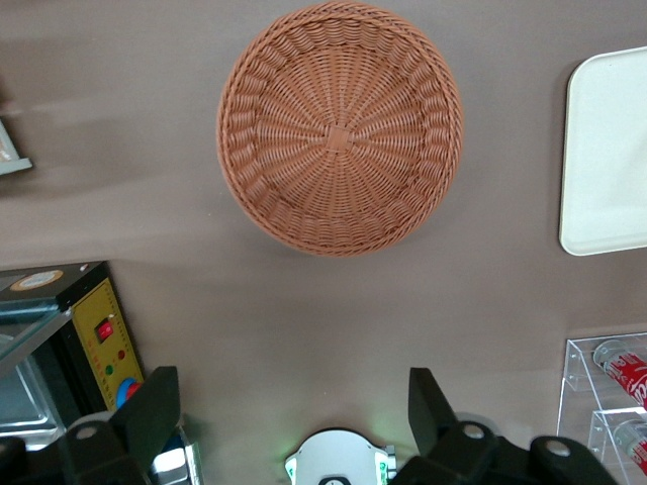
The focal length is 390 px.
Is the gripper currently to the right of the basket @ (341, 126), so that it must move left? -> nope
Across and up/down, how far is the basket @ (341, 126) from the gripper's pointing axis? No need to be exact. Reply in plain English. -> To line the gripper up with the basket @ (341, 126) in its own frame, it should move 3 cm to the right and 15 cm up.
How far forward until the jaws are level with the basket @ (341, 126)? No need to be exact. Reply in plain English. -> In the gripper's forward direction, the gap from the tips to the basket @ (341, 126) measures 36 cm.
